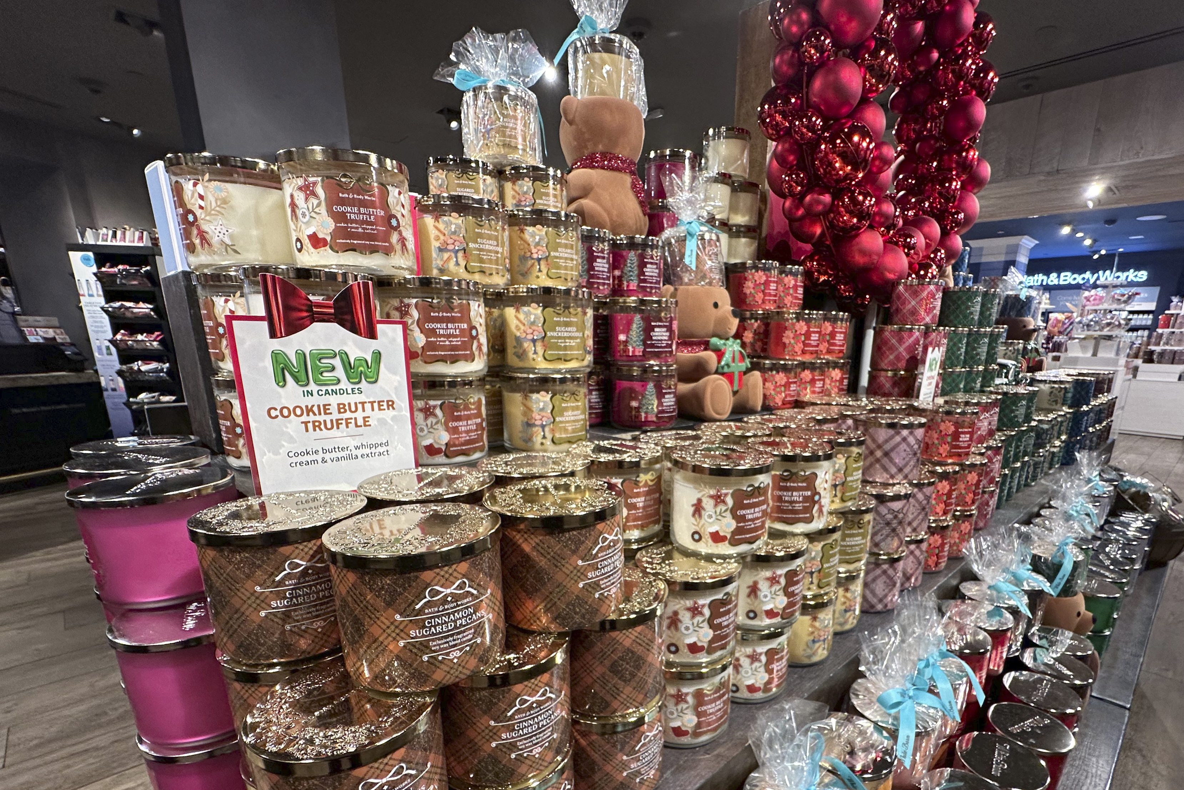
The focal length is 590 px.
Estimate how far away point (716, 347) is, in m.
0.84
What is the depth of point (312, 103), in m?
1.07
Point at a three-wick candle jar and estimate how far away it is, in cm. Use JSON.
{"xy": [417, 594], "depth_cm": 33.4}
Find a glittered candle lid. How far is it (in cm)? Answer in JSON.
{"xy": [330, 725], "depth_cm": 33.3}
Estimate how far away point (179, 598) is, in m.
0.45
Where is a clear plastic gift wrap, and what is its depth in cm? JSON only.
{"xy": [497, 96], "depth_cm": 68.8}
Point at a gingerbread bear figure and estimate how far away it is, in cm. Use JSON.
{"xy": [604, 162], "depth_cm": 80.6}
